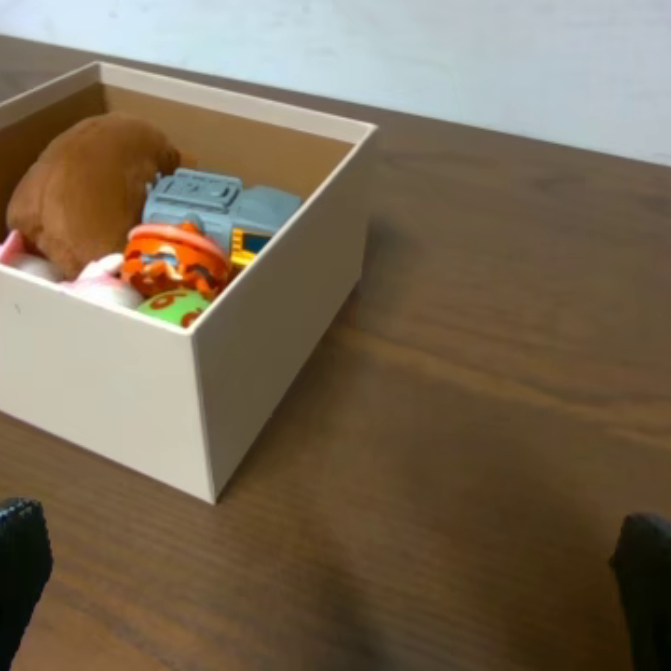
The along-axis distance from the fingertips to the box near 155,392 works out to 122 millimeters.
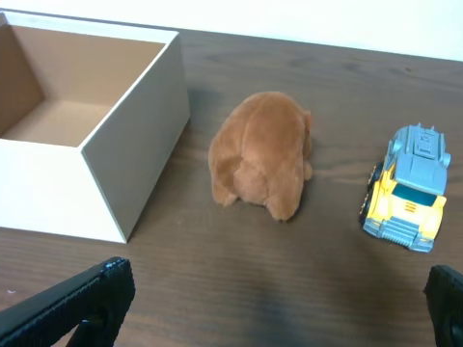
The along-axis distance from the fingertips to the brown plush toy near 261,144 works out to 158 millimeters.
